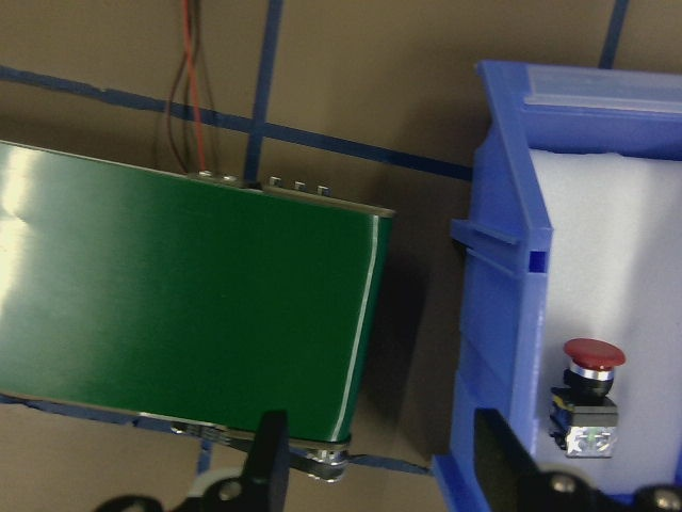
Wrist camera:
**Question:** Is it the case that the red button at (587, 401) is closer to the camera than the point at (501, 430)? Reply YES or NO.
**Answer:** NO

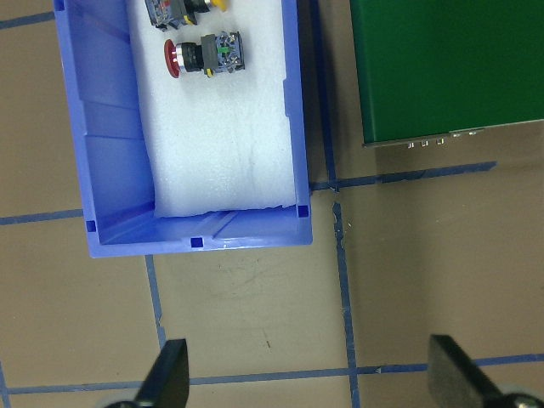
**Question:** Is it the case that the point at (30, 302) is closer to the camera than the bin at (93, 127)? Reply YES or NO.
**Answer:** NO

